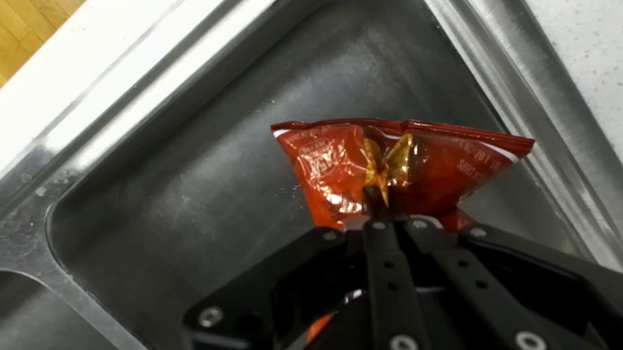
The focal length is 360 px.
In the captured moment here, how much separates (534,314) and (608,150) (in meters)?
0.244

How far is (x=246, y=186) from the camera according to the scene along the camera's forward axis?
0.402m

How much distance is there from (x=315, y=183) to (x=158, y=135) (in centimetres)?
21.6

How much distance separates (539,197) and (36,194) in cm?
39.6

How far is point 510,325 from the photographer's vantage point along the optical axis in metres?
0.073

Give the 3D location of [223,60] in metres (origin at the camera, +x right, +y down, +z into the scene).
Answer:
(-0.065, -0.084, 0.257)

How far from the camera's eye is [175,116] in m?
0.309

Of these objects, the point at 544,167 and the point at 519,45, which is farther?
the point at 544,167

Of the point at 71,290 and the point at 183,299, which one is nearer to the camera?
the point at 71,290

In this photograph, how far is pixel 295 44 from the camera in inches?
13.68

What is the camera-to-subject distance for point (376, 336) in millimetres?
72

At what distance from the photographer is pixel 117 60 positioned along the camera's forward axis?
248 millimetres

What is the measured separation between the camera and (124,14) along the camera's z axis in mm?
242

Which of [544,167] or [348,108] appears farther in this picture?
[348,108]

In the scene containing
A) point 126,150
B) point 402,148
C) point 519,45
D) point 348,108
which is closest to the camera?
point 402,148

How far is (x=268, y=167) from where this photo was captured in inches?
15.57

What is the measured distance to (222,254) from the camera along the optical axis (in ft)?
1.389

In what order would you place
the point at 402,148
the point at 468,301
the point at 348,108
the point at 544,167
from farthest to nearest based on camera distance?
1. the point at 348,108
2. the point at 544,167
3. the point at 402,148
4. the point at 468,301

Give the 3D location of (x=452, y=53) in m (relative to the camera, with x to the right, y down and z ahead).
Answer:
(0.098, -0.086, 0.251)

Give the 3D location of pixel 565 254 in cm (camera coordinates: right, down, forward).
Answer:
(7.7, 2.4, 10.9)

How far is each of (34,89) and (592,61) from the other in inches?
15.36

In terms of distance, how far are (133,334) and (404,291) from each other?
12.20 inches

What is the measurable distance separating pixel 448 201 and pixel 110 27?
244 mm
